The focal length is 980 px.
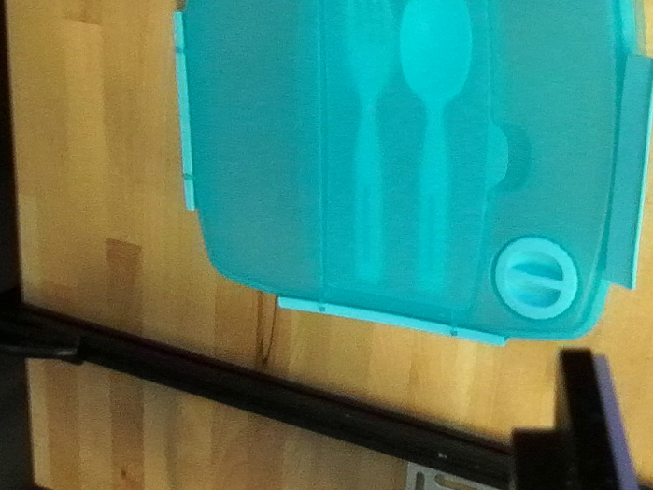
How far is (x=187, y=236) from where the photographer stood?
0.656 m

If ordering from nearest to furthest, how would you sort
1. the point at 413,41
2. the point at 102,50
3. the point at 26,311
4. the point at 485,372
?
the point at 413,41 < the point at 485,372 < the point at 102,50 < the point at 26,311

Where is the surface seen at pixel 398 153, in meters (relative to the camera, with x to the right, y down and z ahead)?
(0.035, -0.043, 0.465)

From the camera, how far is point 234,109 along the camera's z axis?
507mm

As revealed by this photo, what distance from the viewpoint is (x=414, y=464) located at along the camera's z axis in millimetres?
621

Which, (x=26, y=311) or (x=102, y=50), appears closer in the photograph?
(x=102, y=50)

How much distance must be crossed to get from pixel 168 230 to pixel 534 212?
293 mm

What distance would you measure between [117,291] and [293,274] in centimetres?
21.7

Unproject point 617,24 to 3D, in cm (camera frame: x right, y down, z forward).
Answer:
(12.2, -9.2, 40.4)

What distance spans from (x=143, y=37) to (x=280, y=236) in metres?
0.185

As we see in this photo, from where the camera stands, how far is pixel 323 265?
0.508 metres

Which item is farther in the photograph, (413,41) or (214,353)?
(214,353)

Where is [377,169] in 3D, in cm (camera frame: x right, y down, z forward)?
(2.6, -3.6, 47.4)

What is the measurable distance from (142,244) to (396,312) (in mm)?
240

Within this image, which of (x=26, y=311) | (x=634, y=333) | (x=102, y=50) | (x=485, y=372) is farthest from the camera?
(x=26, y=311)

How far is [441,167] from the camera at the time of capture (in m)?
0.457

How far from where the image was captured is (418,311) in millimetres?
488

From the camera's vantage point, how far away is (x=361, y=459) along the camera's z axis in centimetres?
64.3

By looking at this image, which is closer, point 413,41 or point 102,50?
point 413,41

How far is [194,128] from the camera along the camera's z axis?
20.72 inches

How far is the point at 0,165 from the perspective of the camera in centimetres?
88.9

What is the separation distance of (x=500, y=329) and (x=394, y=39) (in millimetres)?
144

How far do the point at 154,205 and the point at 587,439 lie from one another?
564 millimetres
